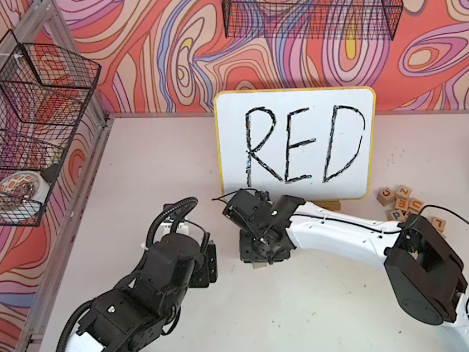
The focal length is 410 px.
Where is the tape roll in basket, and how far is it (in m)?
(33, 186), 0.727 m
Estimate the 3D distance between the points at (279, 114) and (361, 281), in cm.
41.4
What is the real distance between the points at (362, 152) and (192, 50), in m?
0.533
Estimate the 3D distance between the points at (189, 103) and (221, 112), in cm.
39.2
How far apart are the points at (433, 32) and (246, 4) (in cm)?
49.0
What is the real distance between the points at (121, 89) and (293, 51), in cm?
51.3
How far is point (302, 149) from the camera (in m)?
0.922
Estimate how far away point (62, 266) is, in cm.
94.9
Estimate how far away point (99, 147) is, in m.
1.178
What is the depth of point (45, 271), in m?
0.968
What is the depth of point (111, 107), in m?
1.242
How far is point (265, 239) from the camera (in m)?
0.679
